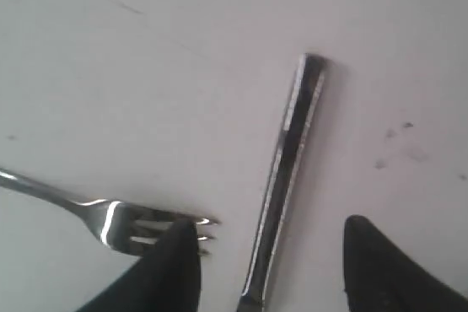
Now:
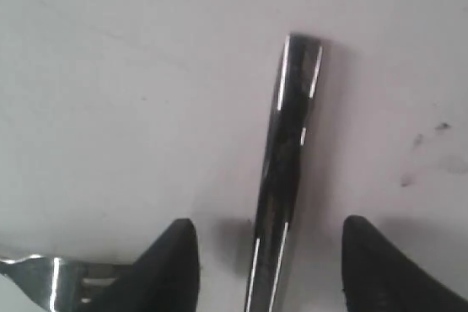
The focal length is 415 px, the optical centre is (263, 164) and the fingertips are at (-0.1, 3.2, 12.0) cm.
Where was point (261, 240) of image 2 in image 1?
[271, 207]
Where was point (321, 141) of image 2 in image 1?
[319, 134]
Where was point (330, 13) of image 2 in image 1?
[333, 39]
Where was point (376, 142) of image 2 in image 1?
[358, 134]
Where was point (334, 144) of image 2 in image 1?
[328, 134]
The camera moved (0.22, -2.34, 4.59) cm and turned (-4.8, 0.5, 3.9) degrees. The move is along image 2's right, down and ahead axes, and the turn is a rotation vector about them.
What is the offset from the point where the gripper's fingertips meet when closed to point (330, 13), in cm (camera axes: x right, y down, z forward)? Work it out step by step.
Match in image 1: (333, 39)
Lens distortion: small
With the camera's turn undone = (333, 39) rotated by (4.8, -0.5, -3.9) degrees = (321, -4)
Disparity in y = -4 − 13 = -17 px
Pixels from centre = -4 − 164 = -168 px
Depth = (focal length × move down − pixels from centre × move ahead) ÷ disparity = (415 × (-2.34) − (-168) × 4.59) ÷ (-17) = (-971.1 − (-771.12)) ÷ (-17) = -199.98 ÷ (-17) = 11.8 cm
Right of the camera = (x − centre x) × depth ÷ focal length = (330 − 263) × 11.8 ÷ 415 = 1.9 cm
Down from the camera = (y − centre y) × depth ÷ focal length = (13 − 164) × 11.8 ÷ 415 = -4.3 cm
From the fingertips = (right, down, depth) − fingertips = (1.9, -4.3, 11.8) − (-0.1, 3.2, 12.0) = (2.0, -7.5, -0.2) cm
Between the fingers? no
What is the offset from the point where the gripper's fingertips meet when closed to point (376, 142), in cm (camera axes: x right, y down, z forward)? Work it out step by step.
Match in image 1: (358, 134)
Lens distortion: small
With the camera's turn undone = (358, 134) rotated by (4.8, -0.5, -3.9) degrees = (352, 93)
Disparity in y = 93 − 142 = -49 px
Pixels from centre = 93 − 164 = -71 px
Depth = (focal length × move down − pixels from centre × move ahead) ÷ disparity = (415 × (-2.34) − (-71) × 4.59) ÷ (-49) = (-971.1 − (-325.89)) ÷ (-49) = -645.21 ÷ (-49) = 13.2 cm
Right of the camera = (x − centre x) × depth ÷ focal length = (376 − 263) × 13.2 ÷ 415 = 3.6 cm
Down from the camera = (y − centre y) × depth ÷ focal length = (142 − 164) × 13.2 ÷ 415 = -0.7 cm
From the fingertips = (right, down, depth) − fingertips = (3.6, -0.7, 13.2) − (-0.1, 3.2, 12.0) = (3.7, -3.9, 1.2) cm
Between the fingers? no
